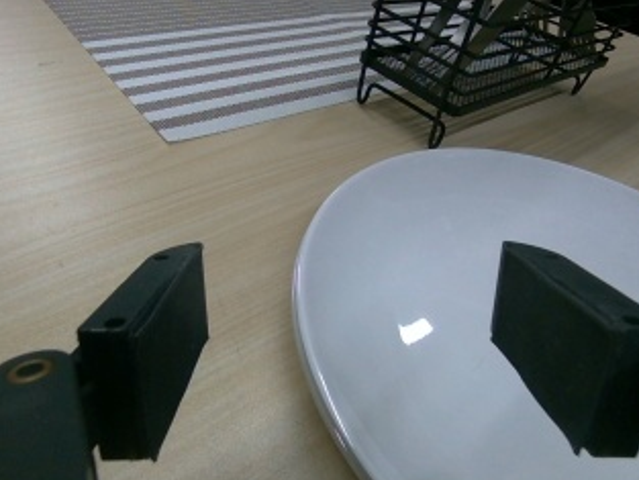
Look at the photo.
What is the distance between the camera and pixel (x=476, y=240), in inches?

About 8.2 inches

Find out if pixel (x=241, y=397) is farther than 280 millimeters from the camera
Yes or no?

No

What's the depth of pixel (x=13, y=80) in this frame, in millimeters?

About 266 millimeters

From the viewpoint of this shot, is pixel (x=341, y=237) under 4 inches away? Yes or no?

No

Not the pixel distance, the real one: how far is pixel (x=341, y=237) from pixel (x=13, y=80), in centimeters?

About 23.5 centimeters

